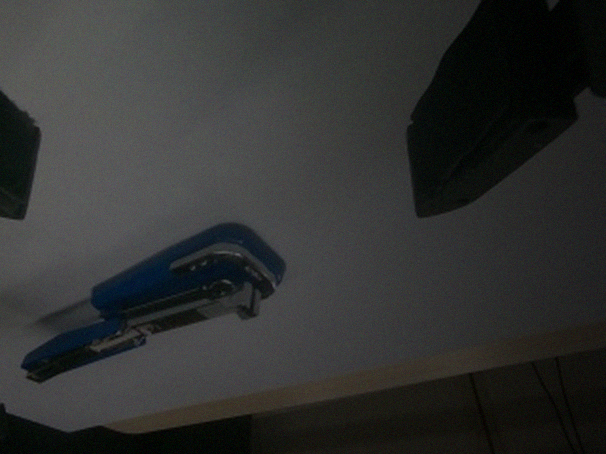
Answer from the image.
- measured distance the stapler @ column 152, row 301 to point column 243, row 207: 9cm
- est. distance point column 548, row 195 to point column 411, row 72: 10cm
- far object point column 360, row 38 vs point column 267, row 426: point column 267, row 426
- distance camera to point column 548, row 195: 21cm
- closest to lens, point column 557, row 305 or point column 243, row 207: point column 243, row 207
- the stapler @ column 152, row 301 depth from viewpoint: 25cm
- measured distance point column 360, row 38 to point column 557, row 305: 23cm
